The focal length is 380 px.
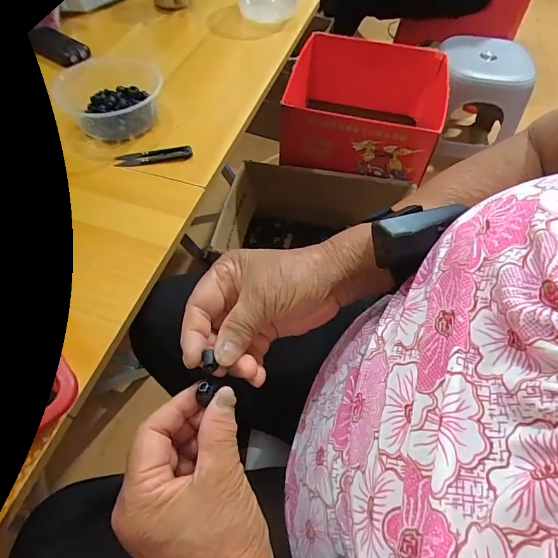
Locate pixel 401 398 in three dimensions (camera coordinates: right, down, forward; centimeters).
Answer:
(6.5, 6.3, 19.9)

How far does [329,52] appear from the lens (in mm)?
1012

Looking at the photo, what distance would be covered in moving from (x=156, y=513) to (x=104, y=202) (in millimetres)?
376

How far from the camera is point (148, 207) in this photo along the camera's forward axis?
0.463 m

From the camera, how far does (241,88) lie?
2.797 ft

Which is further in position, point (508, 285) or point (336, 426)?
point (336, 426)

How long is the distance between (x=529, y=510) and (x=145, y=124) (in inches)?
22.65

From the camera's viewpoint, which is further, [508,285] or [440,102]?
[440,102]

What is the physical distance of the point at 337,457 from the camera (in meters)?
0.239

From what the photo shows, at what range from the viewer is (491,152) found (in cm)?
29.9

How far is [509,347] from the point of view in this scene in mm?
158

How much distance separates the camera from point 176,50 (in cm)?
74.8

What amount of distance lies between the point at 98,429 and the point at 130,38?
775 millimetres

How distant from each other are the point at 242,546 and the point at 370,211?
3.022 ft

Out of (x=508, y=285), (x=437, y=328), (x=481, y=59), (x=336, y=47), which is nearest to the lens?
(x=508, y=285)

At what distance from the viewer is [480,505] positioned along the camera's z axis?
14.1 centimetres

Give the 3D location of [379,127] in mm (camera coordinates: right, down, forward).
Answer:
(217, -326, 817)

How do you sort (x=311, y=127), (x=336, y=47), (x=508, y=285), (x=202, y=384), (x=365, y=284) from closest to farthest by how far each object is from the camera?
(x=508, y=285) < (x=202, y=384) < (x=365, y=284) < (x=311, y=127) < (x=336, y=47)

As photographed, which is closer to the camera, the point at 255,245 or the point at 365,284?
the point at 365,284

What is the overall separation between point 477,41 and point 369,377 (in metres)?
1.291

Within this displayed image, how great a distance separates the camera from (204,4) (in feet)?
2.472

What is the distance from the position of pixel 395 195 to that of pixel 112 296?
2.517 feet

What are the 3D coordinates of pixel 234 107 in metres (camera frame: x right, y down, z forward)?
(-0.109, -0.414, 0.918)
